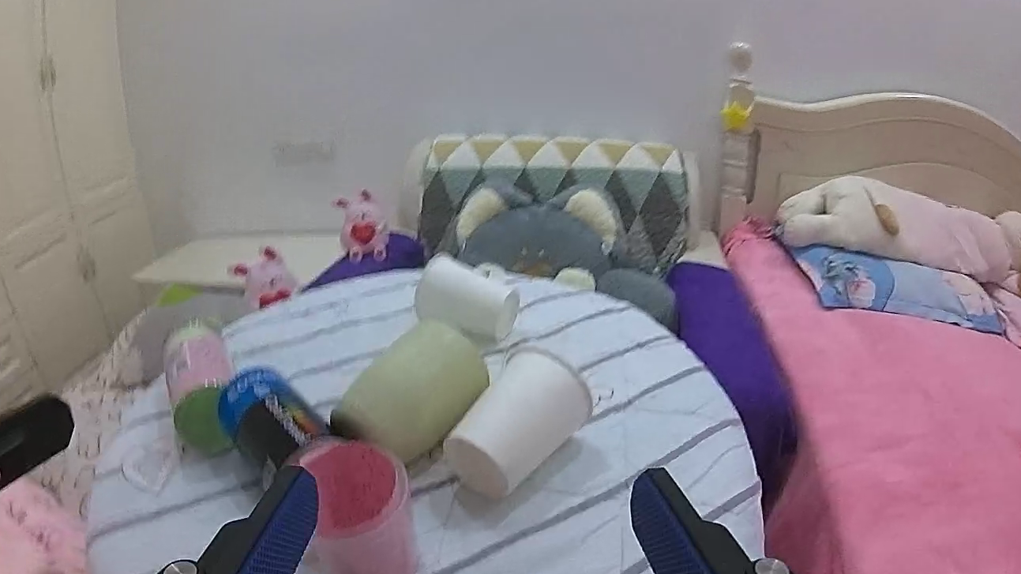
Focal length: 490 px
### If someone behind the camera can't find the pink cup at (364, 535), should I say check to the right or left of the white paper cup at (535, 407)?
left

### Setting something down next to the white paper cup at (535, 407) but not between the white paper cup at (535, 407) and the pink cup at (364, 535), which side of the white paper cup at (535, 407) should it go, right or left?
right

